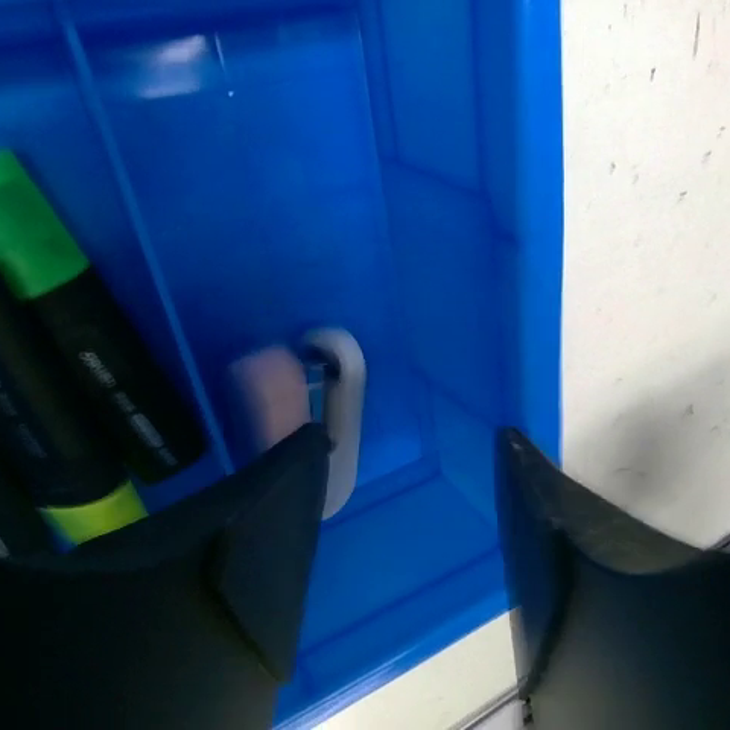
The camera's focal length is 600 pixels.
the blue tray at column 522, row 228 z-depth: 5.6 inches
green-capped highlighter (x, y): column 104, row 362
